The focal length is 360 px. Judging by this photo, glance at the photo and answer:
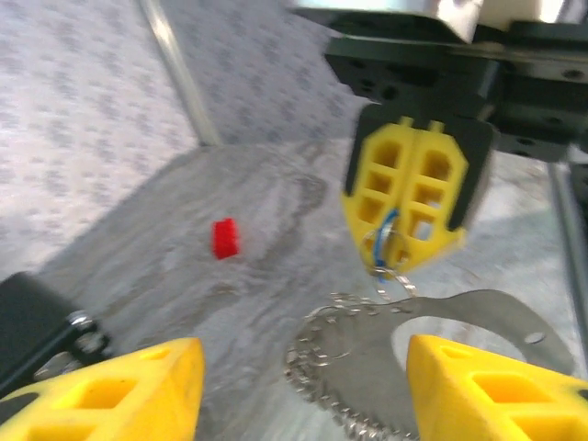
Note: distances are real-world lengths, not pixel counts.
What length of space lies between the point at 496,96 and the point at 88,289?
1.811 feet

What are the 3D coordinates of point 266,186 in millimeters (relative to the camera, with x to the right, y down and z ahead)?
(-54, -58, 614)

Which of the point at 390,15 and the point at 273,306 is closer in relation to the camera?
the point at 390,15

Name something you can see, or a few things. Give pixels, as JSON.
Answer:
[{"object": "bead chain", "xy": [317, 377]}, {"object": "flat metal tag", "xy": [477, 317]}]

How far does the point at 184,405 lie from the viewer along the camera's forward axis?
82 millimetres

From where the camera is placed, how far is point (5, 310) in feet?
1.327

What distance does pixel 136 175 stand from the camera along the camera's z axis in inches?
30.00

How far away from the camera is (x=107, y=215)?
692 millimetres

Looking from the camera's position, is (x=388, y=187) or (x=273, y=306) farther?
(x=273, y=306)

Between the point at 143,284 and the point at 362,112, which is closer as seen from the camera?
the point at 362,112

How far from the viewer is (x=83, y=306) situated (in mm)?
485

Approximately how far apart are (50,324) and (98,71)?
52.7 cm

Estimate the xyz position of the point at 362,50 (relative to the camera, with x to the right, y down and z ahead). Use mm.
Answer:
(25, -68, 142)

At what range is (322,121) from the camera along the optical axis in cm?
78.5

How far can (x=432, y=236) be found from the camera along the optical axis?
0.449ft

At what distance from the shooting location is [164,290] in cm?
46.6

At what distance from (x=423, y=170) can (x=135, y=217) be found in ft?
2.037

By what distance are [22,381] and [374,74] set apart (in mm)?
389
